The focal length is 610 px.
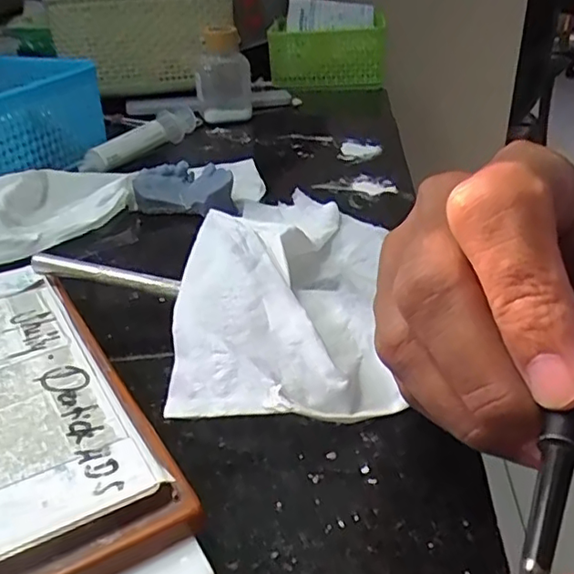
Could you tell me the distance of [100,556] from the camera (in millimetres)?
138

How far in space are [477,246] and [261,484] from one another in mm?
95

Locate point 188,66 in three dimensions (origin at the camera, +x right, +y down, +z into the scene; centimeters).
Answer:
(-9.0, -20.1, 55.4)

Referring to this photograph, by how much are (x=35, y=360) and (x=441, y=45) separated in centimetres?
112.6

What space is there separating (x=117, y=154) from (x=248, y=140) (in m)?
0.105

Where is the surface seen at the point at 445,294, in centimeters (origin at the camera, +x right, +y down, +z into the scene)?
(3.5, 0.2, 13.4)

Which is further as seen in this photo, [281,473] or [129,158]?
[129,158]

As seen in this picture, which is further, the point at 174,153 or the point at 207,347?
the point at 174,153

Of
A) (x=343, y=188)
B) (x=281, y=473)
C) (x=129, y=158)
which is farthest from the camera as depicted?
(x=129, y=158)

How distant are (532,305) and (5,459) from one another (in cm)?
13.2

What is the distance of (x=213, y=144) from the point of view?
0.460 m

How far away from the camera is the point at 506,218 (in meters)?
0.124

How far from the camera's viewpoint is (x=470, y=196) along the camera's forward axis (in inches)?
5.06

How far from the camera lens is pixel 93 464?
152 millimetres

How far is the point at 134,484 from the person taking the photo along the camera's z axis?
14.7 cm

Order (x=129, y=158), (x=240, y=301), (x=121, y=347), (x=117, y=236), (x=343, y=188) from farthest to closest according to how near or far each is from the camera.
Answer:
(x=129, y=158) > (x=343, y=188) > (x=117, y=236) > (x=121, y=347) > (x=240, y=301)

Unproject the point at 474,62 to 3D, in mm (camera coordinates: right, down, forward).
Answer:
(370, -443, 1195)

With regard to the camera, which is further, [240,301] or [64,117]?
[64,117]

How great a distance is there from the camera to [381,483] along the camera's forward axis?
17.7 cm

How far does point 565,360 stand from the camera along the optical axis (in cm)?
12.0

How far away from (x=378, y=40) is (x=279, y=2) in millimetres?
259

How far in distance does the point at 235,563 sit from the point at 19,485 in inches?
2.26

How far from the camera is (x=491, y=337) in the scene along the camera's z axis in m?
0.131
